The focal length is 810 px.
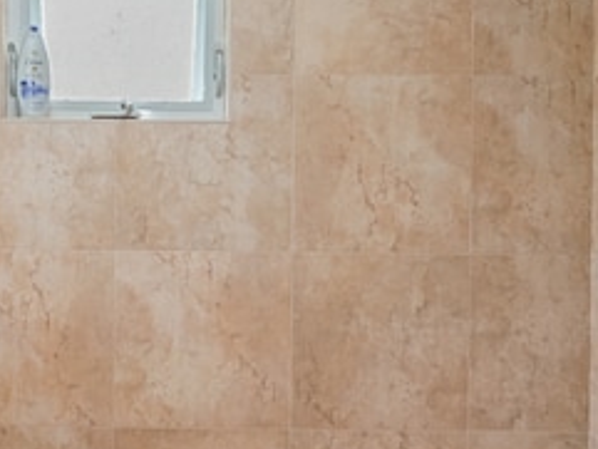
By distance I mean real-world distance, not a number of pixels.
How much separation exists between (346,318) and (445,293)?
0.25 m

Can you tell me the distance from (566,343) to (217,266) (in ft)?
2.87

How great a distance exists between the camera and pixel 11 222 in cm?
191

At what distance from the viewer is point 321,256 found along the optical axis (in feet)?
6.71

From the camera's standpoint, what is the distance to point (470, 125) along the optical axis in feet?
6.99

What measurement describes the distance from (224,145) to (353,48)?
15.6 inches

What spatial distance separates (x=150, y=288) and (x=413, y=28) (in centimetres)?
91

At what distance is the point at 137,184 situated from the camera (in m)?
1.96

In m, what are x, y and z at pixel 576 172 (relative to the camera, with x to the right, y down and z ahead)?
(0.66, -0.13, 2.17)

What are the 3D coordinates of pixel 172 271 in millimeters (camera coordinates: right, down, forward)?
(-313, 115, 1976)

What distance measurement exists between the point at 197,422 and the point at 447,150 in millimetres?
908

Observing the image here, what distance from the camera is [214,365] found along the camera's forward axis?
1989mm

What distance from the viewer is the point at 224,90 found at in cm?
212

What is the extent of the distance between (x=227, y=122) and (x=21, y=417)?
2.90ft

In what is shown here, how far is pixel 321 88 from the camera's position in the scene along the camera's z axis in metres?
2.06

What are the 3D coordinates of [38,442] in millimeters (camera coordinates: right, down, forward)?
(-635, 536, 1906)

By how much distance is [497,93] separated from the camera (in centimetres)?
215

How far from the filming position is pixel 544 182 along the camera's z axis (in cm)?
216
